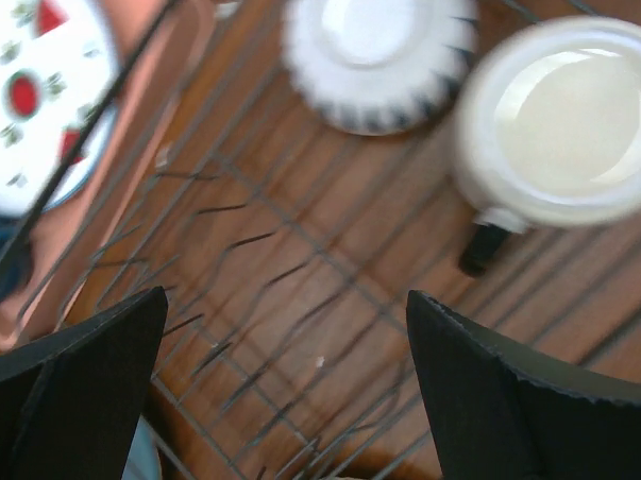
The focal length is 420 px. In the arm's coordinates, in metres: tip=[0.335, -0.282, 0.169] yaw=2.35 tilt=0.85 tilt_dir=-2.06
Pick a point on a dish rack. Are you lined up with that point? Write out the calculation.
Dish rack: at (287, 230)
Going straight down, the gripper lands at: (363, 253)
Gap right in the picture ≈ -0.058 m
Gap up in the picture ≈ 0.015 m
Picture right, in the arm's axes = (cos(yaw), sin(yaw)) = (cos(2.35), sin(2.35)) = (-0.703, 0.711)
Picture up, in the arm's axes = (-sin(yaw), cos(yaw)) = (-0.711, -0.703)
Move = gap right * picture right + gap up * picture up = -0.058 * (-0.703, 0.711) + 0.015 * (-0.711, -0.703) = (0.030, -0.052) m
Goal = tip + move = (0.335, -0.282) + (0.030, -0.052) = (0.365, -0.334) m
Distance to move = sqrt(0.030^2 + (-0.052)^2) = 0.060 m
Lined up (within 0.02 m)? 0.060 >= 0.02, so no
